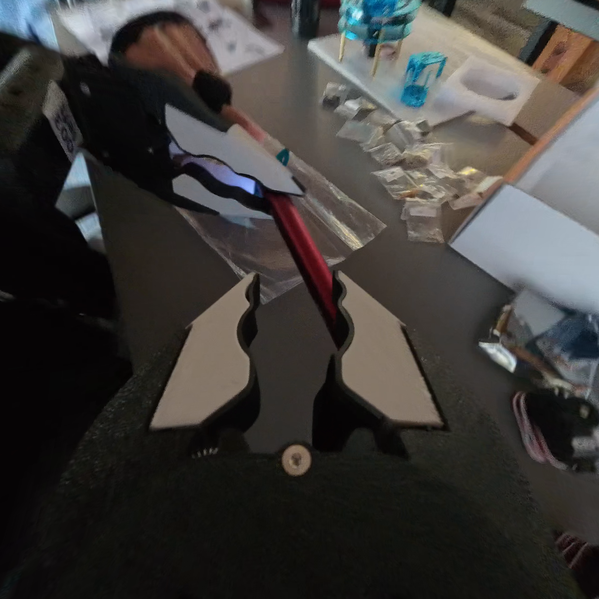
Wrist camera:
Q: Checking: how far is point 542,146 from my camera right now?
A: 9 inches
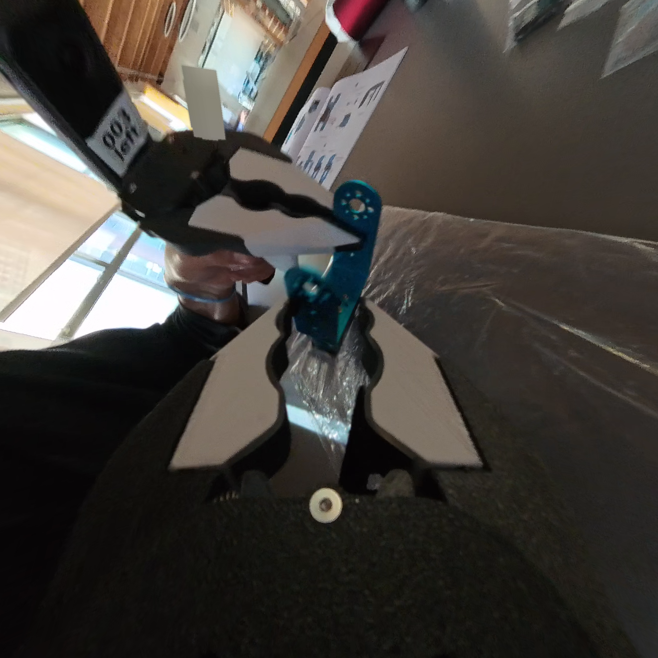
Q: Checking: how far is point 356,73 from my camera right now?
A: 16 inches
